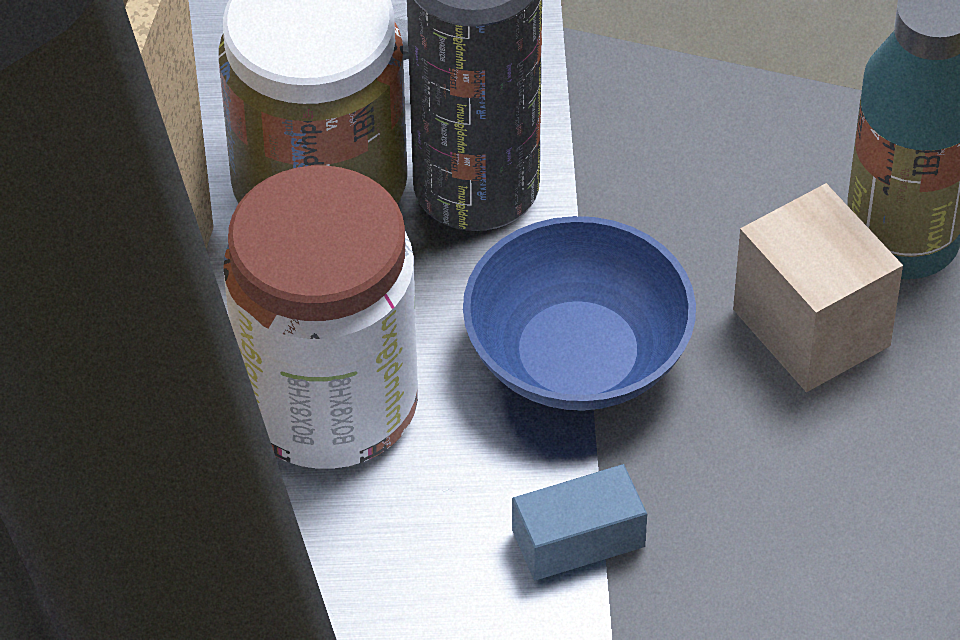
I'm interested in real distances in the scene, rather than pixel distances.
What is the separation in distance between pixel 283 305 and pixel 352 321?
27 millimetres

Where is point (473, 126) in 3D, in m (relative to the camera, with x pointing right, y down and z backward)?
(-0.003, -0.077, -1.327)

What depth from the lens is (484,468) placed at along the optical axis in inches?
51.65

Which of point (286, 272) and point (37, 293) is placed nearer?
point (37, 293)

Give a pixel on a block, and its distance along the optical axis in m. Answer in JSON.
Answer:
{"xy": [579, 522], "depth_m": 1.267}

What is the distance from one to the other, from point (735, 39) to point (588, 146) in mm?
562

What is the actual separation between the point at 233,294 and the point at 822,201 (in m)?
0.24

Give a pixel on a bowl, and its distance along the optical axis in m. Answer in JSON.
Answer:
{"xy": [579, 312], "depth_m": 1.354}

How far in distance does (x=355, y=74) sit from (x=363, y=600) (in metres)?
0.20

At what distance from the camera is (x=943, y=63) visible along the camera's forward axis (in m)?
1.28

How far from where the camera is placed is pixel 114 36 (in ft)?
2.15

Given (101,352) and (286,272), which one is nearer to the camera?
(101,352)

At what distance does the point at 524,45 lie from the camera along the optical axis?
1302 millimetres

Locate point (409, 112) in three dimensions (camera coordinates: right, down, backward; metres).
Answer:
(-0.030, -0.089, -1.425)

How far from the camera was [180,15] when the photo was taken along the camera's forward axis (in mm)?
1268

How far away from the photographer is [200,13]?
4.790 feet

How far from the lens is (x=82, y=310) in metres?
0.69

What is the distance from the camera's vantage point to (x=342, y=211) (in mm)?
1249

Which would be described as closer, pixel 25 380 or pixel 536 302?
pixel 25 380
